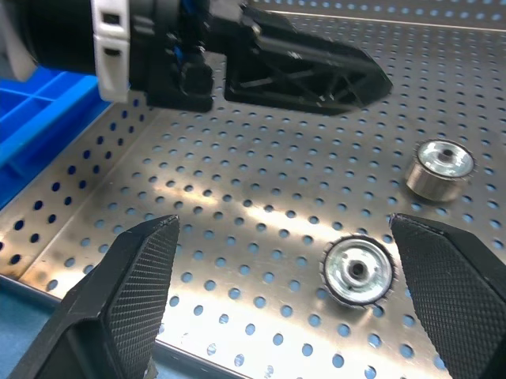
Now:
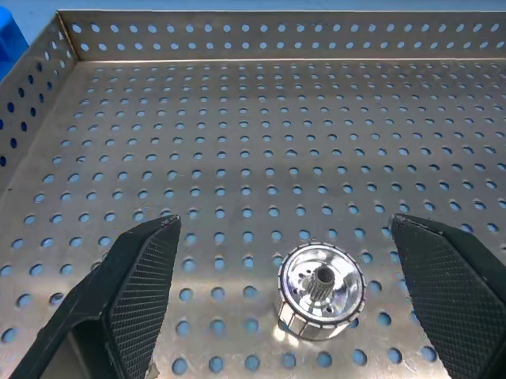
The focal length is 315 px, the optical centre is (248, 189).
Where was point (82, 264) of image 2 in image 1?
[220, 116]
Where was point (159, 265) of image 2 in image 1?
on the gripper
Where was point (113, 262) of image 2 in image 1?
on the gripper
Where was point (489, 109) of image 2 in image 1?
out of view
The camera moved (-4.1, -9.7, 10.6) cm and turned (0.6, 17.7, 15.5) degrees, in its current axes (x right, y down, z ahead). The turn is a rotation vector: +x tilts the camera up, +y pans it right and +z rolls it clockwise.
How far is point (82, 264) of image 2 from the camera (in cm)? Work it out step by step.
Same point in image 1: (220, 116)
Lens distortion: small
Without the rotation = (220, 116) rotated by (-0.6, -17.7, -15.5) degrees = (97, 138)
Parallax in y = 138 − 264 = -126 px
Pixels from centre = 138 − 189 = -51 px
Depth = (focal length × move down − pixels from centre × move ahead) / parallax = (315 × (-9.7) − (-51) × 10.6) / (-126) = (-3055.5 − (-540.6)) / (-126) = -2514.9 / (-126) = 20.0 cm
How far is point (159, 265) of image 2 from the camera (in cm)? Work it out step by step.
Same point in image 1: it moves with the camera, so can't triangulate
Depth by eye ≈ 8.1 cm
